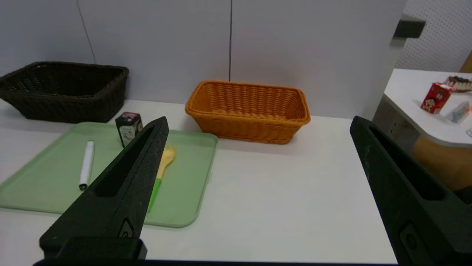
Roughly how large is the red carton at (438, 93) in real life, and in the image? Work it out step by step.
Actual size ≈ 9.5 cm
Edge pixels: (429, 112), (444, 84)
Size in the image = sqrt((444 - 429)^2 + (112 - 84)^2) = 32 px
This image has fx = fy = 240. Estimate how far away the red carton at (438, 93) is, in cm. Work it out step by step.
Depth = focal length * actual size / size in the image = 240 * 9.5 / 32 = 71.2 cm
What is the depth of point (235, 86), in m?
0.678
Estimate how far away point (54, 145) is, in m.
0.548
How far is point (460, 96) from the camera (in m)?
0.877
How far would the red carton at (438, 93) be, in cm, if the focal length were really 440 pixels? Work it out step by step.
Depth = focal length * actual size / size in the image = 440 * 9.5 / 32 = 130.6 cm
